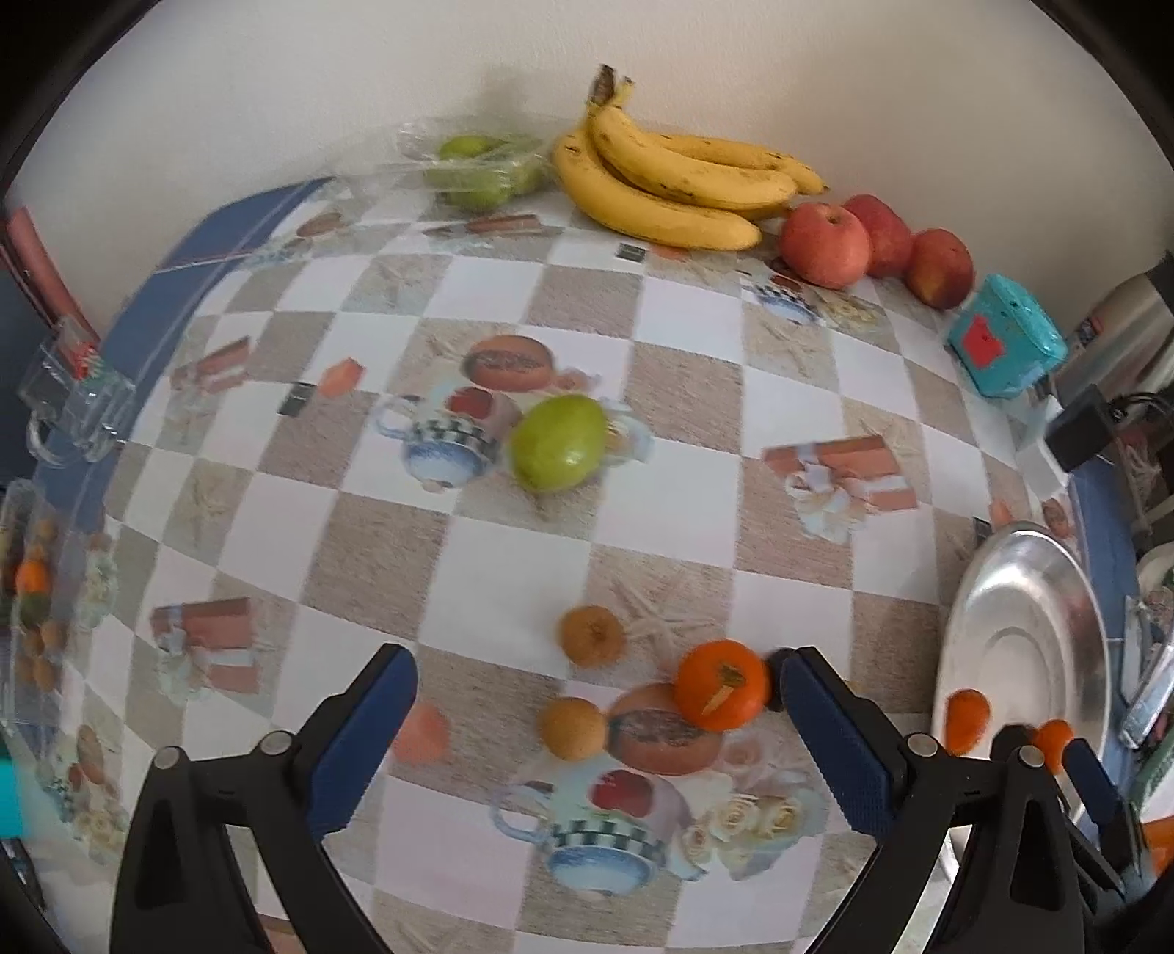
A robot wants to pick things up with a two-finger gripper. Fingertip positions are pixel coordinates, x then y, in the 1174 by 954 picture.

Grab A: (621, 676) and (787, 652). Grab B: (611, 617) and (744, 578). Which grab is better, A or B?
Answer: A

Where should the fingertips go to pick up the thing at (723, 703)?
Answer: [[710, 619], [711, 756]]

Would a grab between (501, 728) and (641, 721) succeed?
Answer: Yes

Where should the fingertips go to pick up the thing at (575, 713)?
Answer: [[515, 725], [627, 727]]

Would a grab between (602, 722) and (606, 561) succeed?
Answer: No

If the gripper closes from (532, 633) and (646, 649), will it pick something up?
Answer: Yes

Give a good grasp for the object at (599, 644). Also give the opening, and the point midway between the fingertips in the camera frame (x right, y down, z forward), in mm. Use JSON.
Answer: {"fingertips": [[535, 619], [643, 659]], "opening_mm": 48, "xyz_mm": [-2, 50, 179]}

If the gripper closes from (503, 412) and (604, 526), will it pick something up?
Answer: Yes

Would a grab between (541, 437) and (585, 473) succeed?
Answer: No

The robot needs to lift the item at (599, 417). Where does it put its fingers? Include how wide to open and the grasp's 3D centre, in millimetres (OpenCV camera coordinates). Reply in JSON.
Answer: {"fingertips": [[503, 422], [624, 490]], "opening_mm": 68, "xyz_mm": [-15, -29, 207]}

